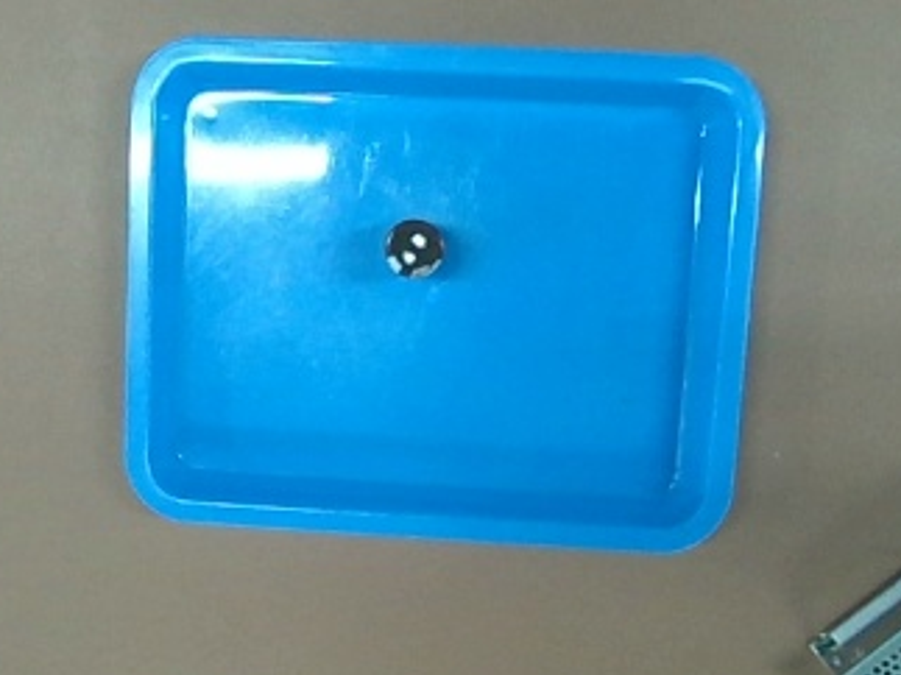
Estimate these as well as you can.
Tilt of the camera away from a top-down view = 6°
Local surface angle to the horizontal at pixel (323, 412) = 0°
